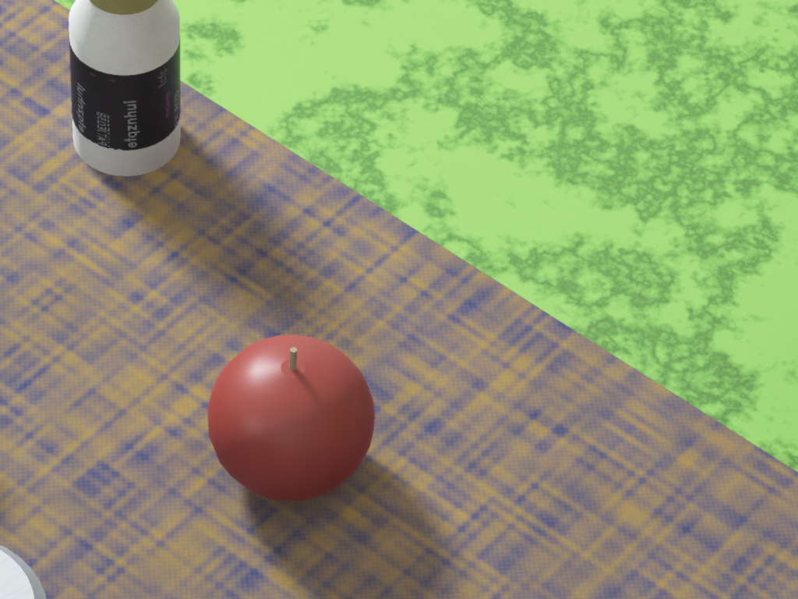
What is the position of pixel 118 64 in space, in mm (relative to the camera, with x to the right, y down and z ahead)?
(-109, -91, 1284)

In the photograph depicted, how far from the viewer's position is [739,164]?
2519 mm

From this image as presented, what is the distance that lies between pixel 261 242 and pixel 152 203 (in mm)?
48

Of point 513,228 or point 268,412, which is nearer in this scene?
point 268,412

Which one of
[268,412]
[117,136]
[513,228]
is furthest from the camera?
[513,228]

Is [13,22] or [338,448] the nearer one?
[338,448]

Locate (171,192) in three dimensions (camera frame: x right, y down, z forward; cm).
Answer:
(-9.1, -4.3, 132.6)

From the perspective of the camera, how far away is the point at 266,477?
3.916 feet

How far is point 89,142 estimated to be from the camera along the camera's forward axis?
132.3 centimetres

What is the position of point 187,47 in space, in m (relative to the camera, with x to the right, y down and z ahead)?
(-0.165, -0.196, 2.574)

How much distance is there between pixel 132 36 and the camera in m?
1.278

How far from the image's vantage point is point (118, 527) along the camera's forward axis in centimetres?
121.3

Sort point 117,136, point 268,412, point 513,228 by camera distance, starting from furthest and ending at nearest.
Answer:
point 513,228 > point 117,136 > point 268,412

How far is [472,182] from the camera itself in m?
2.493

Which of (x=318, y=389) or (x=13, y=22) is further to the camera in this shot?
(x=13, y=22)

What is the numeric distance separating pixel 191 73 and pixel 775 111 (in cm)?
45.3

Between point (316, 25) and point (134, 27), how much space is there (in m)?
1.326

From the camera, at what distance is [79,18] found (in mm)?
1285

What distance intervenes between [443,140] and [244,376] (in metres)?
1.337

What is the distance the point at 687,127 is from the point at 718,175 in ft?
0.176

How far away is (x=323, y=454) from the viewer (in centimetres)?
118.9

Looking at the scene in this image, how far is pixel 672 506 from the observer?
123.2 centimetres

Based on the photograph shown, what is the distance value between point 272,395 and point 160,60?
0.171m
